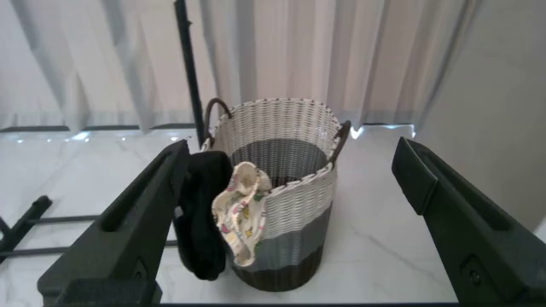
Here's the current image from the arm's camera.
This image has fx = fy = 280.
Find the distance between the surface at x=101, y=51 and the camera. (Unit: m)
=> 1.409 m
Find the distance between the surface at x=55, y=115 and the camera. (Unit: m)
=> 1.577 m
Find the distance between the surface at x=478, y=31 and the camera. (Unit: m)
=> 1.068 m
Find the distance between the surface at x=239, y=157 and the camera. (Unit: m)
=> 0.870 m
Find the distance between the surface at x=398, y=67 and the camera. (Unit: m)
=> 1.485 m
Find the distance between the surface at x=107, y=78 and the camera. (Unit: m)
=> 1.495 m
